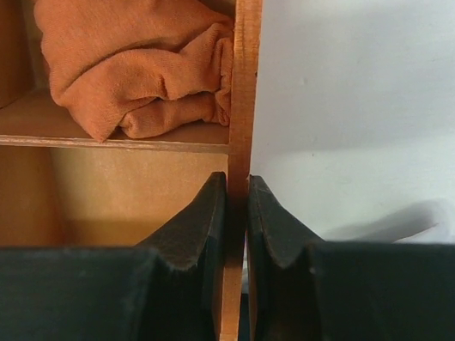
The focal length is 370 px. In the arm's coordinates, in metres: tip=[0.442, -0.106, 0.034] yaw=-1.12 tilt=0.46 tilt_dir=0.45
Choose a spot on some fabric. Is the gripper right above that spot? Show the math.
Fabric: pixel (137, 42)
Going straight down, the gripper lands at: (235, 180)
Offset right in the picture ~ -0.031 m
Offset up in the picture ~ 0.056 m
Picture right, in the arm's axes = (cos(yaw), sin(yaw)) = (cos(-1.12), sin(-1.12)) = (0.436, -0.900)
Picture up, in the arm's axes = (-sin(yaw), cos(yaw)) = (0.900, 0.436)
Move = offset right * picture right + offset up * picture up = -0.031 * (0.436, -0.900) + 0.056 * (0.900, 0.436) = (0.037, 0.052) m
New position = tip + move = (0.442, -0.106) + (0.037, 0.052) = (0.479, -0.054) m
Distance to move = sqrt(0.037**2 + 0.052**2) = 0.064 m
Lined up (within 0.02 m)? 0.064 >= 0.02, so no
